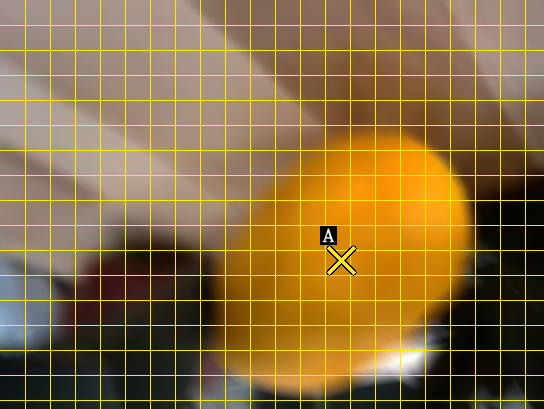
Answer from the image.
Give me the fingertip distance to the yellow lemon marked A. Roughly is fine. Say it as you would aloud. two centimetres
